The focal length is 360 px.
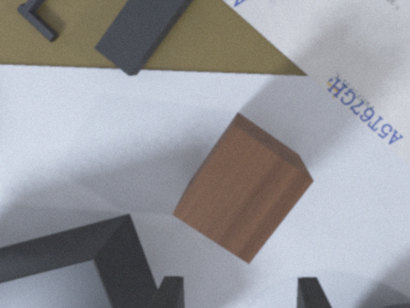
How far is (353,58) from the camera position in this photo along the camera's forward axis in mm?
259

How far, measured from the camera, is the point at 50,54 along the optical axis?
0.289 meters

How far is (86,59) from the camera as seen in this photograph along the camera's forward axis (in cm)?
28.6

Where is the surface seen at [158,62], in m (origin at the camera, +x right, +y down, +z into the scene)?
(-0.035, -0.071, 0.280)

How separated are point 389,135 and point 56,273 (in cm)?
25.8

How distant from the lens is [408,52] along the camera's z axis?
253mm

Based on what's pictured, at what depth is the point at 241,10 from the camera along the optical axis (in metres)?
0.261

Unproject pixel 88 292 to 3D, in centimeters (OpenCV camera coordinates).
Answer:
(-7.6, 9.1, 24.6)

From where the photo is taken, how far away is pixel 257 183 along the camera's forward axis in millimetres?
220

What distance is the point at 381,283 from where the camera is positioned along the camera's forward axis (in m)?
0.299

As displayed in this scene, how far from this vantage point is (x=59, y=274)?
246 mm

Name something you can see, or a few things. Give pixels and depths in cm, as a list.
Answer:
- box (46, 293): 25.0 cm
- block (244, 189): 22.2 cm
